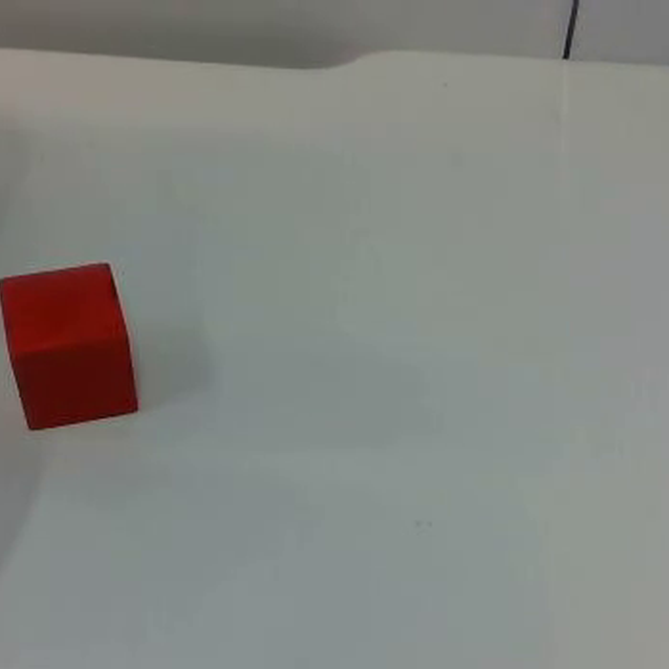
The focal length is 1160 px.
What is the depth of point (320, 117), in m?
0.677
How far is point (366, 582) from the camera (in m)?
0.466
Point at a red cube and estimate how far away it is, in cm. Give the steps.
Location: (67, 343)
Edge pixels: (56, 271), (80, 420)
Span in pixels = sqrt((80 - 56)**2 + (420 - 271)**2) = 151 px
Actual span ~ 6.6 cm
Depth = focal length * actual span / span in pixels = 1160 * 6.6 / 151 = 50.7 cm
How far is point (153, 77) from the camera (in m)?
0.702
